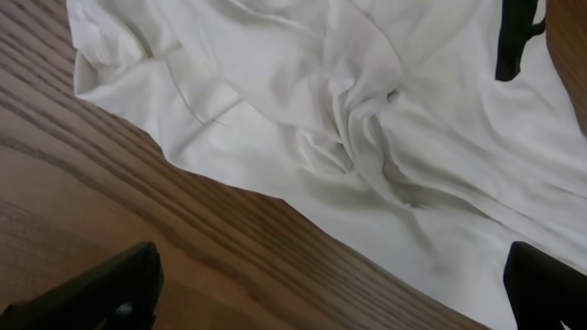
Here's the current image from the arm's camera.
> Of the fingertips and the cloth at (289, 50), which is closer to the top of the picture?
the cloth at (289, 50)
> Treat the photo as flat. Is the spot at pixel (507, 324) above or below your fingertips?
below
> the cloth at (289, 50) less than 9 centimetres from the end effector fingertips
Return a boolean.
false
